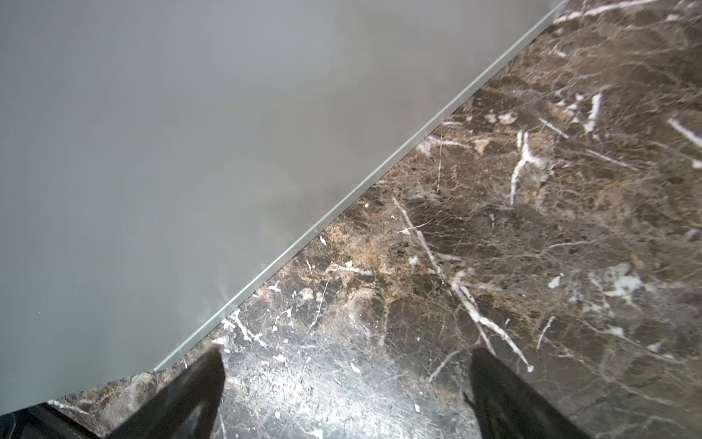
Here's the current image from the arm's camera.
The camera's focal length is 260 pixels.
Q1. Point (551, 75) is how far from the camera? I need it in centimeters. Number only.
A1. 25.7

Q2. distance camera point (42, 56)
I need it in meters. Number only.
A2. 0.079

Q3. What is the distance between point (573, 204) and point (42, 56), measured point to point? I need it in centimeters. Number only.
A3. 32.8

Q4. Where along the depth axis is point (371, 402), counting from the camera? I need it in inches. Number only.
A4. 8.7

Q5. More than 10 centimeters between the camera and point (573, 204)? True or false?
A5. True

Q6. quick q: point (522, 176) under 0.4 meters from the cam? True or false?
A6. True

